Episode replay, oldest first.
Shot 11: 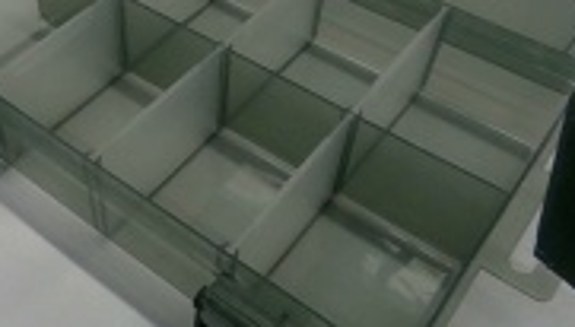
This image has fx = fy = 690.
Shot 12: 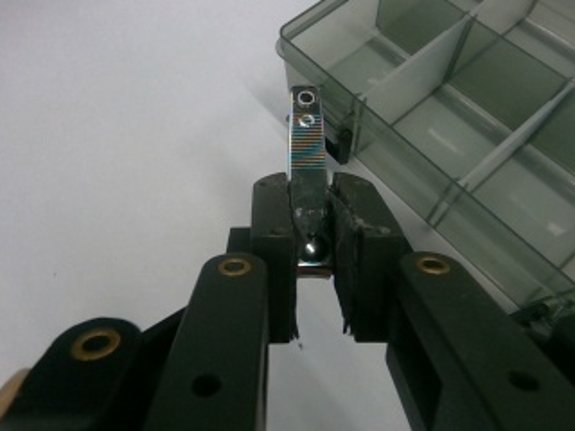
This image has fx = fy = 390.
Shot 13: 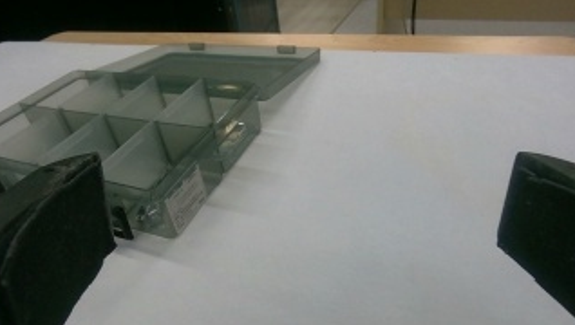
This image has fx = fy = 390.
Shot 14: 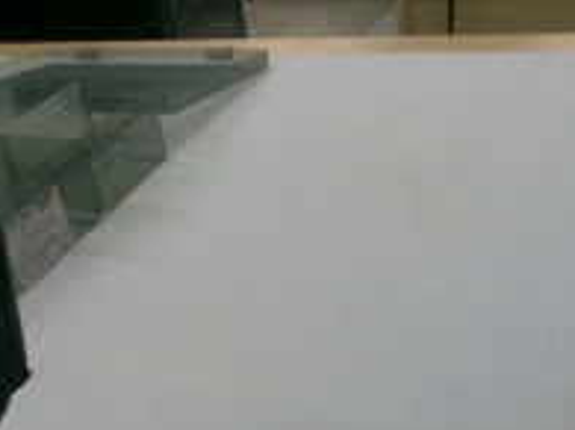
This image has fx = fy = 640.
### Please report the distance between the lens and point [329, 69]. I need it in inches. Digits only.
17.3

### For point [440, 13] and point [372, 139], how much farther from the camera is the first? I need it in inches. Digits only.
45.2

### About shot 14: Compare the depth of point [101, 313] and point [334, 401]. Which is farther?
point [101, 313]

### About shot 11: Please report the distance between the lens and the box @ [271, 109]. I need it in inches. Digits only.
9.2

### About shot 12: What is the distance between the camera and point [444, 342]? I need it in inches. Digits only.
2.2

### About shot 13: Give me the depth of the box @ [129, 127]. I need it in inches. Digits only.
11.1

